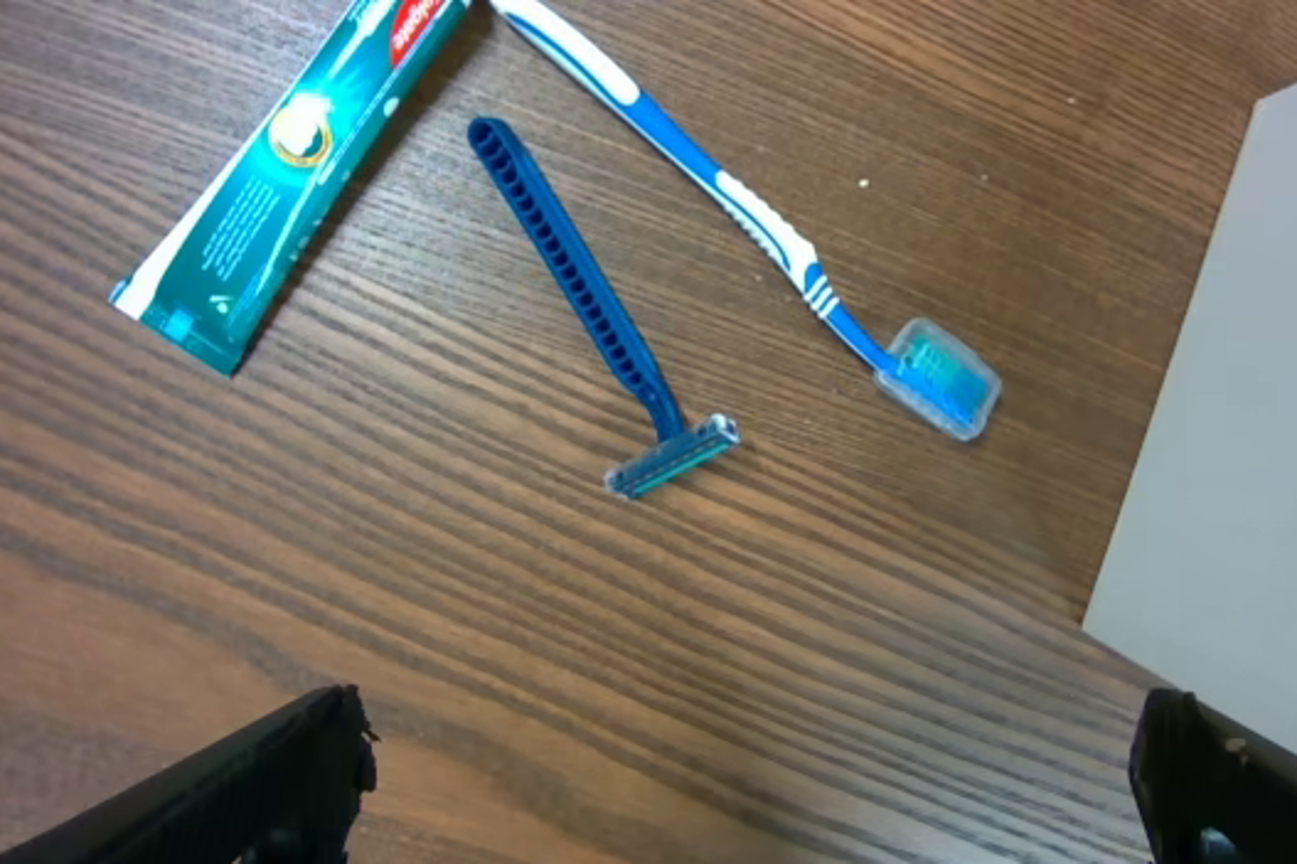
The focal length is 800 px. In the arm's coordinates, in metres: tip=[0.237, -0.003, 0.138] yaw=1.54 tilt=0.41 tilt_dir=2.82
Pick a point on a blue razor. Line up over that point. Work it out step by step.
Blue razor: at (690, 446)
Where the gripper would land: (692, 522)
Gap right in the picture: about -0.002 m
Gap up in the picture: about 0.025 m
Picture right, in the arm's axes = (cos(yaw), sin(yaw)) = (cos(1.54), sin(1.54)) = (0.031, 1.000)
Picture up, in the arm's axes = (-sin(yaw), cos(yaw)) = (-1.000, 0.031)
Move = gap right * picture right + gap up * picture up = -0.002 * (0.031, 1.000) + 0.025 * (-1.000, 0.031) = (-0.025, -0.001) m
Goal = tip + move = (0.237, -0.003) + (-0.025, -0.001) = (0.212, -0.004) m
Length of the move = sqrt((-0.025)^2 + (-0.001)^2) = 0.025 m
Lined up before moving (within 0.02 m)? 0.025 >= 0.02, so no
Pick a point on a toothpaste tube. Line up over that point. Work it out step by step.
Toothpaste tube: at (203, 284)
Where the gripper would land: (692, 522)
Gap right in the picture: about -0.133 m
Gap up in the picture: about 0.069 m
Picture right, in the arm's axes = (cos(yaw), sin(yaw)) = (cos(1.54), sin(1.54)) = (0.031, 1.000)
Picture up, in the arm's axes = (-sin(yaw), cos(yaw)) = (-1.000, 0.031)
Move = gap right * picture right + gap up * picture up = -0.133 * (0.031, 1.000) + 0.069 * (-1.000, 0.031) = (-0.073, -0.131) m
Goal = tip + move = (0.237, -0.003) + (-0.073, -0.131) = (0.164, -0.134) m
Length of the move = sqrt((-0.073)^2 + (-0.131)^2) = 0.150 m
Lined up before moving (within 0.02 m)? 0.150 >= 0.02, so no
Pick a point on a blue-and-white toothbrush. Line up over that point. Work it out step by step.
Blue-and-white toothbrush: at (936, 377)
Where the gripper would land: (692, 522)
Gap right in the picture: about 0.071 m
Gap up in the picture: about 0.045 m
Picture right, in the arm's axes = (cos(yaw), sin(yaw)) = (cos(1.54), sin(1.54)) = (0.031, 1.000)
Picture up, in the arm's axes = (-sin(yaw), cos(yaw)) = (-1.000, 0.031)
Move = gap right * picture right + gap up * picture up = 0.071 * (0.031, 1.000) + 0.045 * (-1.000, 0.031) = (-0.043, 0.072) m
Goal = tip + move = (0.237, -0.003) + (-0.043, 0.072) = (0.194, 0.069) m
Length of the move = sqrt((-0.043)^2 + 0.072^2) = 0.084 m
Lined up before moving (within 0.02 m)? 0.084 >= 0.02, so no
